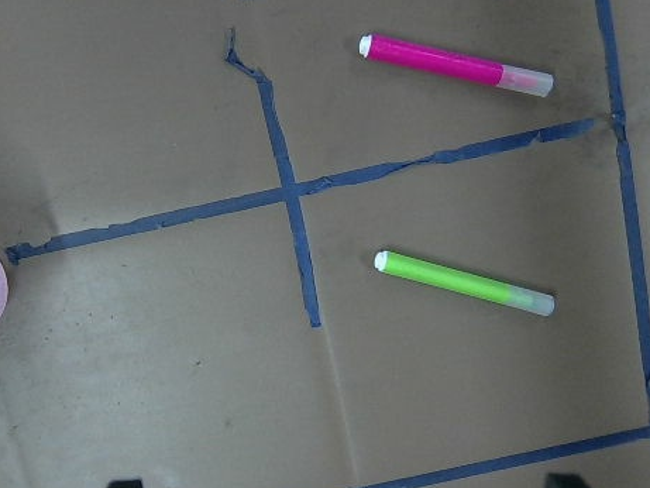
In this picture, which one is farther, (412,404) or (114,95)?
(412,404)

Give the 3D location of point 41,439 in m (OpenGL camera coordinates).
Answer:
(-0.214, -0.148, -0.482)

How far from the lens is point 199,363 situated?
0.480m

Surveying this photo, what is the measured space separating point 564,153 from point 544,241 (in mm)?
65

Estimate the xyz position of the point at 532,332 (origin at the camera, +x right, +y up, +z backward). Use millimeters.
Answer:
(154, -66, -490)

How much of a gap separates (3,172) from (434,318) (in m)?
0.326

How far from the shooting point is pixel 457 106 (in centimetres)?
46.2

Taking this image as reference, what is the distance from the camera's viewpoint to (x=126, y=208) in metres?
0.458

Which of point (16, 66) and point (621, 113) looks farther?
point (621, 113)

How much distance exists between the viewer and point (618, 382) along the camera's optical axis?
19.71 inches

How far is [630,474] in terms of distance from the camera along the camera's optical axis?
514 millimetres

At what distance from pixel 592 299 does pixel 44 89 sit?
420mm

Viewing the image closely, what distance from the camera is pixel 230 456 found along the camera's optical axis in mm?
493

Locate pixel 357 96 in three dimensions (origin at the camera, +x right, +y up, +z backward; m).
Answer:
(0.022, 0.103, -0.457)

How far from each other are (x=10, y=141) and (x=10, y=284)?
0.102 metres

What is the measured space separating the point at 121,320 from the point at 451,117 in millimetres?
278

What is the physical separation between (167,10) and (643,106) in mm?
338

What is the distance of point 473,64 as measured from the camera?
0.447 metres

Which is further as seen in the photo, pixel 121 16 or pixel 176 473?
pixel 176 473

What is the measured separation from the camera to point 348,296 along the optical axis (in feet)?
1.569

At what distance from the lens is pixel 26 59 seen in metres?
0.439
